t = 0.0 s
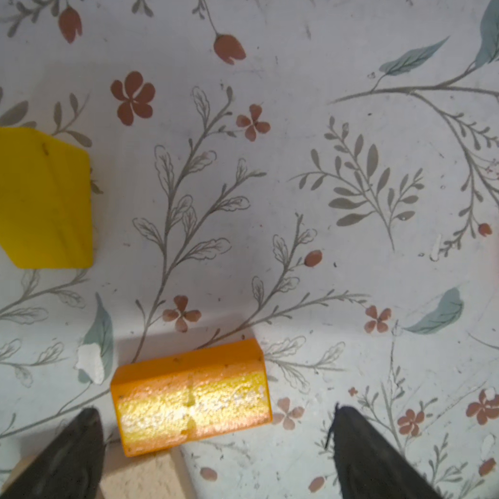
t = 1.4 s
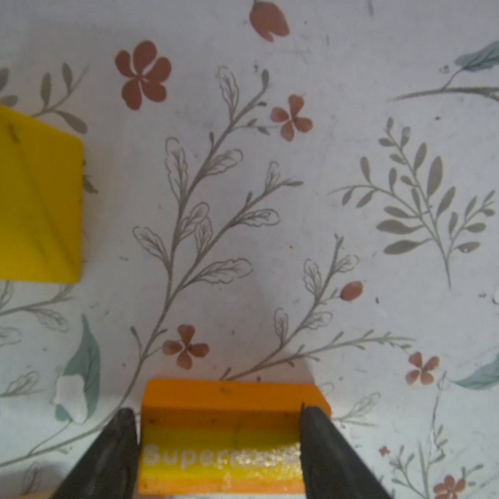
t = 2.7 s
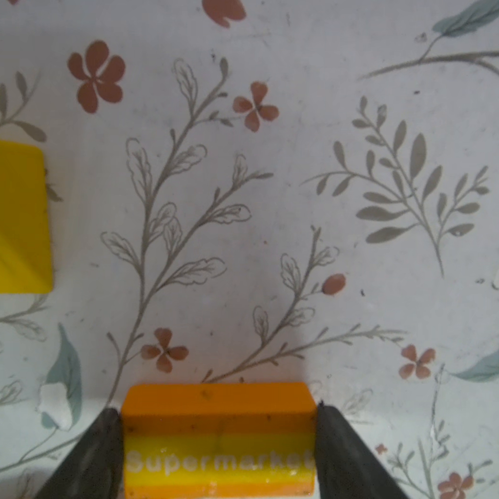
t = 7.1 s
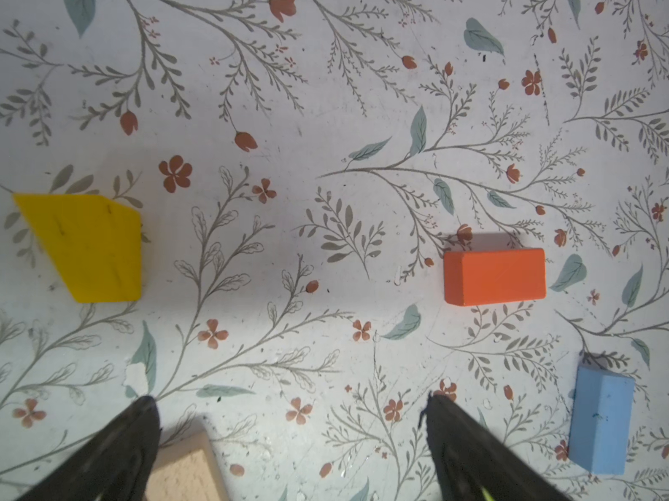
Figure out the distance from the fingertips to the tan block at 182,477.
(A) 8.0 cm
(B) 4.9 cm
(A)
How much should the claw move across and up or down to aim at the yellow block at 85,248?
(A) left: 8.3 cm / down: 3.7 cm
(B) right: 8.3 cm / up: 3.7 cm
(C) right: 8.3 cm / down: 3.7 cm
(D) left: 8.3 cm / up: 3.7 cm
(D)
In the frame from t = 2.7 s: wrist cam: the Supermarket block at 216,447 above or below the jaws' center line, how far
Down: 0.2 cm
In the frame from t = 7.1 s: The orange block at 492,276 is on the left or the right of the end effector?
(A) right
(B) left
(A)
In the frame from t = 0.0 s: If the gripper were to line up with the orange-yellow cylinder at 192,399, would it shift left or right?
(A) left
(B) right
(A)
